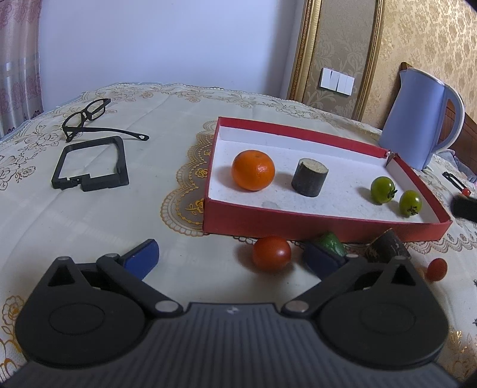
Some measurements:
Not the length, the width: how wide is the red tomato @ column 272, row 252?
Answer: 26 mm
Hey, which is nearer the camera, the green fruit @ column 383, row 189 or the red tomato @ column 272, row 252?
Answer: the red tomato
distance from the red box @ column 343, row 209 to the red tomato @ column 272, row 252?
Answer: 126 mm
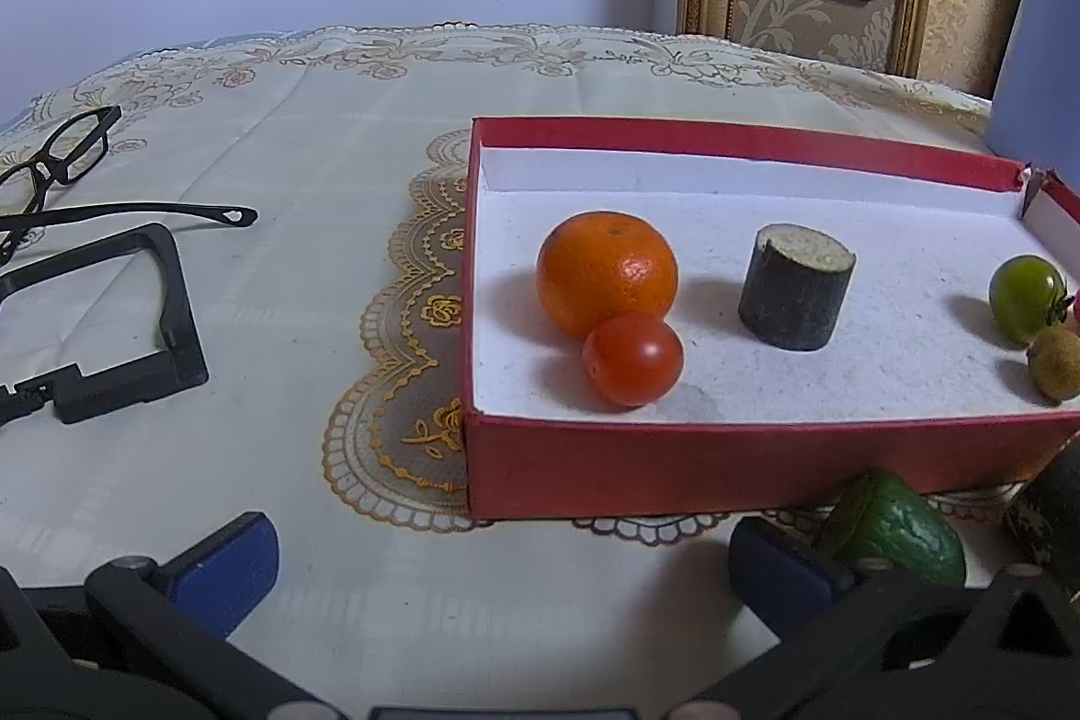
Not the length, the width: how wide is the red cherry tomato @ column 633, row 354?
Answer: 26 mm
